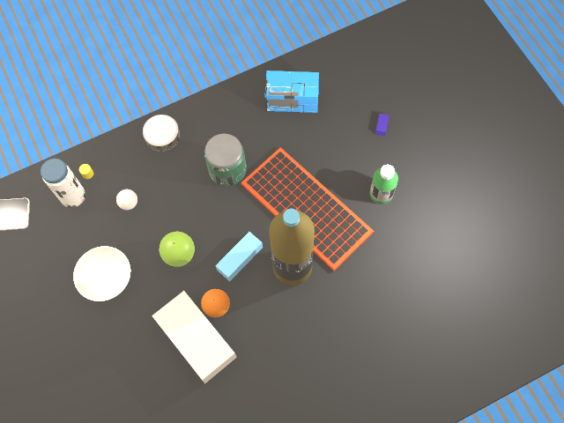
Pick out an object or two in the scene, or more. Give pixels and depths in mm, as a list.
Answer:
- bowl (101, 273): 1588 mm
- jar (63, 182): 1533 mm

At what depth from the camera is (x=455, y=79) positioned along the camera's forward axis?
1.76 m

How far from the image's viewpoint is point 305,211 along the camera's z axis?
162.2cm

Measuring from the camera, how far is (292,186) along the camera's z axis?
1.64 meters

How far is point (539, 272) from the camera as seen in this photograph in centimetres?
157.2

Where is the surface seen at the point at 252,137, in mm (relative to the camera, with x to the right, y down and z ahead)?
(-71, -178, 1711)

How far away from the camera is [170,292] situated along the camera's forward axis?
5.161 feet

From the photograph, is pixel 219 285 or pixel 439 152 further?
pixel 439 152

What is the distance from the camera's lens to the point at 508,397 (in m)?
2.13

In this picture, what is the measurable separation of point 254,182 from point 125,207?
29.9 cm

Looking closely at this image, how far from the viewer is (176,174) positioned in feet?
5.51

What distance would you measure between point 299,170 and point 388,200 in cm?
21.8

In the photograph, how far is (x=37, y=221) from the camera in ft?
5.39

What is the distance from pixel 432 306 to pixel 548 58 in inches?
55.77

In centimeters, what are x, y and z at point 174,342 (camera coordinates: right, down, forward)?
(-22.6, 27.4, 148.2)

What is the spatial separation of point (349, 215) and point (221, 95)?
446 millimetres

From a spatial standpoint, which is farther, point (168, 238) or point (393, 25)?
point (393, 25)

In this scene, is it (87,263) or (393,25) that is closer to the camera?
(87,263)
